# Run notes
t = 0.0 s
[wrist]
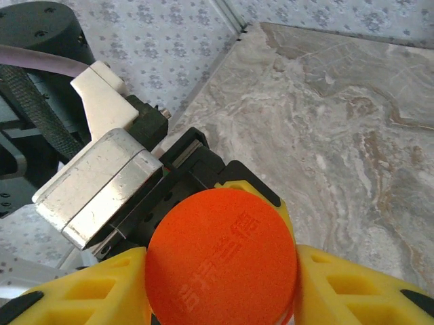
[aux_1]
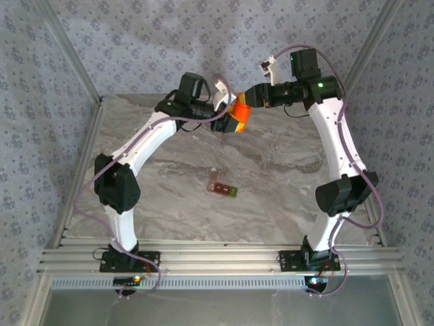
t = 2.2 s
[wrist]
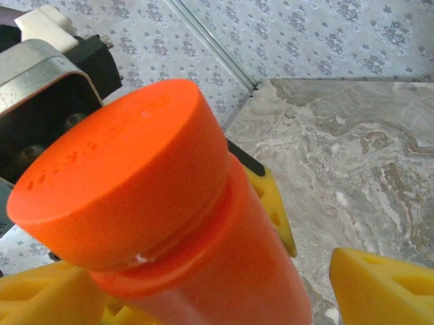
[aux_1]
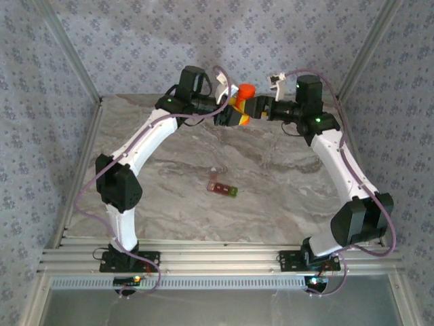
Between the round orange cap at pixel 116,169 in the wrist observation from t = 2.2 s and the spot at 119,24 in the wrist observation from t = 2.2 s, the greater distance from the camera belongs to the spot at 119,24 in the wrist observation from t = 2.2 s.
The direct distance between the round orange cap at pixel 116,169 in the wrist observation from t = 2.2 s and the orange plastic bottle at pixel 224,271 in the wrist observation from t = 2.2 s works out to 3.1 cm.
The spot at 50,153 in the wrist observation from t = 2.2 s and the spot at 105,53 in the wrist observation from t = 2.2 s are 5.5 cm apart.
